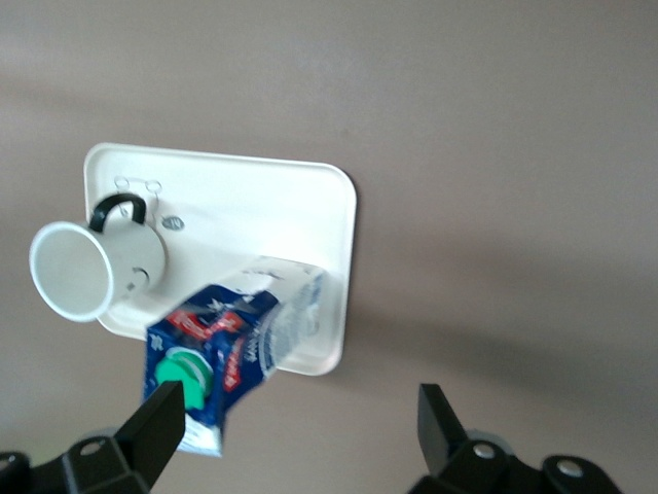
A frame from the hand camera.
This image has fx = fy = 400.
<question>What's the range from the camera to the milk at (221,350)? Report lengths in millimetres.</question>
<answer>239 millimetres</answer>
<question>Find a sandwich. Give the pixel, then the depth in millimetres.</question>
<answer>I'd need a view that shows the sandwich, and this one doesn't.</answer>
